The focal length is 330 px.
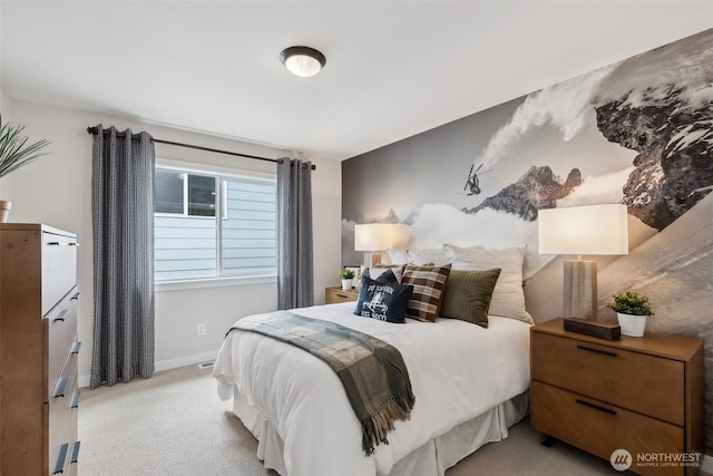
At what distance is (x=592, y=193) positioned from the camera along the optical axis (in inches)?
92.0

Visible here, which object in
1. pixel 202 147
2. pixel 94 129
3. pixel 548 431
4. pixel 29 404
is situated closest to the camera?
pixel 29 404

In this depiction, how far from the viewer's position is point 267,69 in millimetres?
2295

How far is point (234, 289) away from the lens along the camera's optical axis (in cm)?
388

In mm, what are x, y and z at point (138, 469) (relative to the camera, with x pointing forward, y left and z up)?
(1883, 1235, -1314)

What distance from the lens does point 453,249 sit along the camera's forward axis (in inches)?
115

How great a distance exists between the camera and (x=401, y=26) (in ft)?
6.09

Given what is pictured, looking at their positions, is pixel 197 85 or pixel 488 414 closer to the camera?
pixel 488 414

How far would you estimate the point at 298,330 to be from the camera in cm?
204

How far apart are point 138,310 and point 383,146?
3.14m

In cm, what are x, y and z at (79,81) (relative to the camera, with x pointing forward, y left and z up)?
(247, 206, 116)

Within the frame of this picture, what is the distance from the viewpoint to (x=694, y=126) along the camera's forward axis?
1934mm

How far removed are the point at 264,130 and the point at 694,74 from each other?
3.37m

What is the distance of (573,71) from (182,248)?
3.89 m

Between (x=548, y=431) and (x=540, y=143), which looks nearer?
(x=548, y=431)

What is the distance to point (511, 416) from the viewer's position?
2.26 meters

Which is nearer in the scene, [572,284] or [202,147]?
[572,284]

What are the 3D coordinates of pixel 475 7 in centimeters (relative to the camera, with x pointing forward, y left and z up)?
(170, -61, 118)

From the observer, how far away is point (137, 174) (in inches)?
125

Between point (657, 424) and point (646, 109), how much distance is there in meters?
1.83

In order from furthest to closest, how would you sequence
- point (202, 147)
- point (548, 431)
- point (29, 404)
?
point (202, 147)
point (548, 431)
point (29, 404)

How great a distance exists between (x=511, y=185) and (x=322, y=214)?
2488mm

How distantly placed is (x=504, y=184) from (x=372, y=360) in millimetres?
1998
